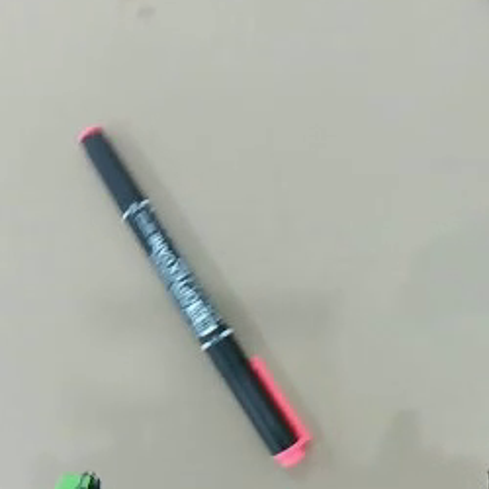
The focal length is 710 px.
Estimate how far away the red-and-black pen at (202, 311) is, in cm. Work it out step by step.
True span ~ 13.4 cm
Edges: (84, 130), (300, 461)
Apparent span = sqrt((300 - 84)**2 + (461 - 130)**2) = 395 px
Distance = focal length * true span / apparent span = 710 * 13.4 / 395 = 24.1 cm
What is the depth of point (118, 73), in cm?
24.2
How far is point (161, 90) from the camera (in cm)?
24.0
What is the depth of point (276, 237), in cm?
23.6
